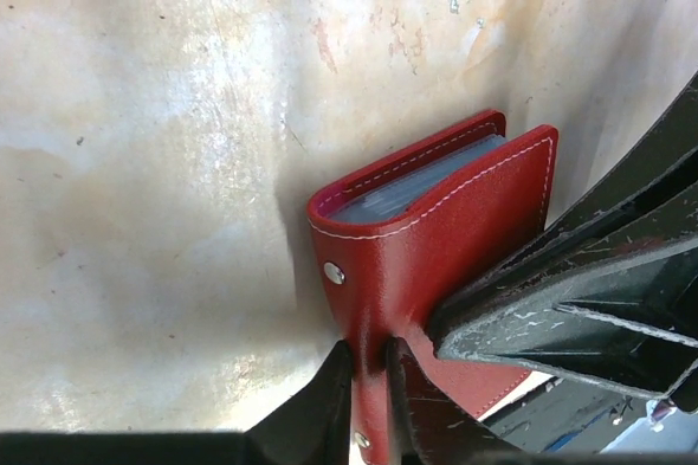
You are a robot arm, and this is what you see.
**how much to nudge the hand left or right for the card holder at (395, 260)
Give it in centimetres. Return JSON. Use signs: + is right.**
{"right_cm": 0.6}

